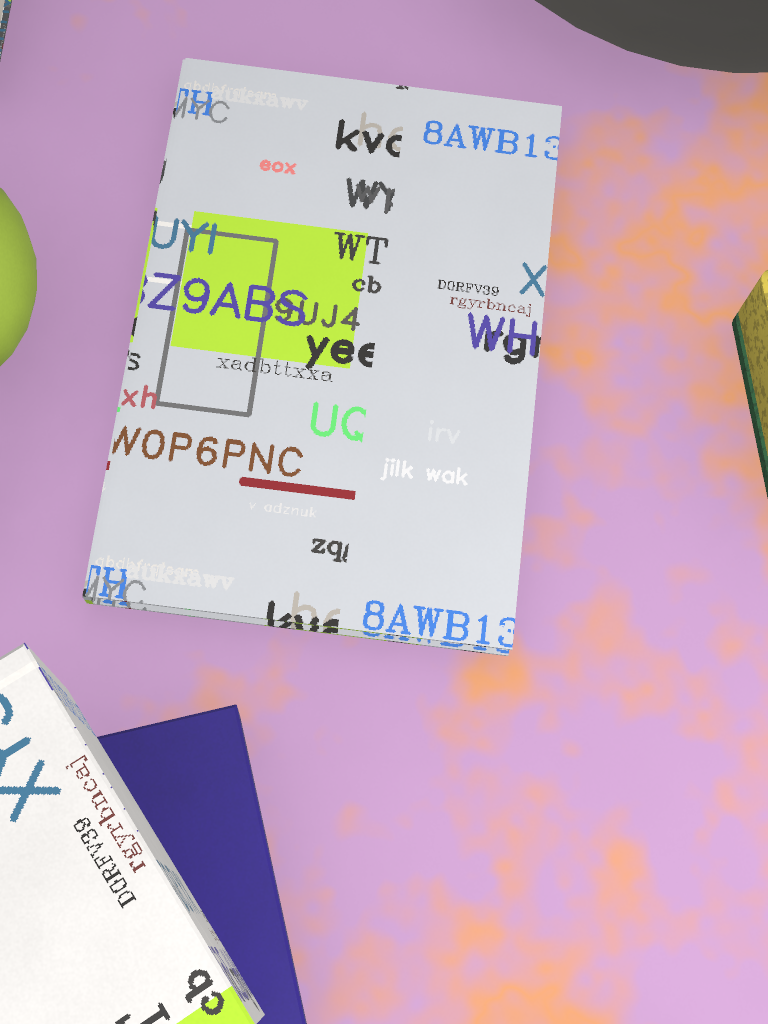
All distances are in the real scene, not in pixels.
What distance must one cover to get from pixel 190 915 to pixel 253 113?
24.7cm

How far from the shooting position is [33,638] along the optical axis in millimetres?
395

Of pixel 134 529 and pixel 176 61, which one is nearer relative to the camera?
pixel 134 529

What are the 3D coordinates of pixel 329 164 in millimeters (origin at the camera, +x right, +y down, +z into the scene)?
(-16, -105, 433)

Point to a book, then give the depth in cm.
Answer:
[333,361], 41.4 cm

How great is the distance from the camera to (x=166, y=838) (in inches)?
14.19

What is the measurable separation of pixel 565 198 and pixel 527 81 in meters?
0.043

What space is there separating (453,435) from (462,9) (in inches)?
5.94

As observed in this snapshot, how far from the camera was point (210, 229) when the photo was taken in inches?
16.72

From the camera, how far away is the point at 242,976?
1.153 ft

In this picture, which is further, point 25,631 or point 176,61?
point 176,61

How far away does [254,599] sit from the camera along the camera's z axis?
1.284ft

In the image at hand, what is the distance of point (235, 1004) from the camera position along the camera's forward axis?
0.963 feet

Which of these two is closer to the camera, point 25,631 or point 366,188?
point 25,631

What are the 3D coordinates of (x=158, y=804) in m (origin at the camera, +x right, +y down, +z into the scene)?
(-0.057, 0.074, 0.363)

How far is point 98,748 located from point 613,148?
0.806 ft

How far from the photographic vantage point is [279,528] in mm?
398

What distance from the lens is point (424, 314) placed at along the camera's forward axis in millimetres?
419
